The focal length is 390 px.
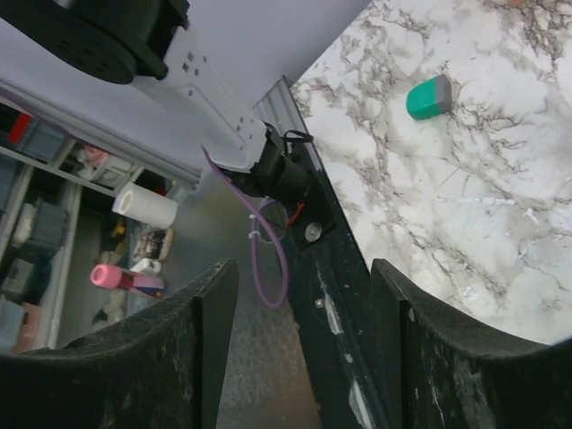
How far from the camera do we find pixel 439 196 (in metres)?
0.421

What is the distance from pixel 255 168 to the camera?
48.2 centimetres

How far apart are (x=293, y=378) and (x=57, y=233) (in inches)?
86.12

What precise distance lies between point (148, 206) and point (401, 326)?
835 mm

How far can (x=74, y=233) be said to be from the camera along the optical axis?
2382mm

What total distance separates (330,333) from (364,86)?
14.42 inches

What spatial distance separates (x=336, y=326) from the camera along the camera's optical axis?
0.457 m

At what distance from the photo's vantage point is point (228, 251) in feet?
2.251

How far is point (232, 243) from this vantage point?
0.683 meters

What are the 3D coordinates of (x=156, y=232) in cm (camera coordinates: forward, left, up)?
(91.0, 29.2, -4.2)

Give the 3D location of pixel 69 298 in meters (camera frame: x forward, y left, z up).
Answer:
(2.167, 1.156, -0.449)

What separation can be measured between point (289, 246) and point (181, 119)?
25.9cm

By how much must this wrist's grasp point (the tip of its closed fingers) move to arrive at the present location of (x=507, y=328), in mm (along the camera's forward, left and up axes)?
(173, -186, -80)

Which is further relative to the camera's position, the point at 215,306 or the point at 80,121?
the point at 80,121

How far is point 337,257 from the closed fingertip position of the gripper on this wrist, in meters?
0.359

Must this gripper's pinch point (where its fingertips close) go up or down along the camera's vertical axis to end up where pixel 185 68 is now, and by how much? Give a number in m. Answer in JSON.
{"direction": "up", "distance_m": 0.141}

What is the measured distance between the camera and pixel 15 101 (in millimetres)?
669

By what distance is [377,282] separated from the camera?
0.407 feet

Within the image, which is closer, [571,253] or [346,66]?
[571,253]

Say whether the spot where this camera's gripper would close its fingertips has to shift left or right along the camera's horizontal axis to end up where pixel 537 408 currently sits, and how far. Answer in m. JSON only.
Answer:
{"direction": "right", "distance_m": 0.019}

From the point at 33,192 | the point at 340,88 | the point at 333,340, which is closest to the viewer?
the point at 333,340

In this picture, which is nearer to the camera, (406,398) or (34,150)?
(406,398)

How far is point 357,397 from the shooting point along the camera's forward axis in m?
0.403

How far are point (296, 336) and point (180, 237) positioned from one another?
1.420 ft

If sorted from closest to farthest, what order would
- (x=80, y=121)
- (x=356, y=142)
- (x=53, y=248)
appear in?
1. (x=356, y=142)
2. (x=80, y=121)
3. (x=53, y=248)

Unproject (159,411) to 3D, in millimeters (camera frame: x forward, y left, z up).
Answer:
(75, 24, -38)
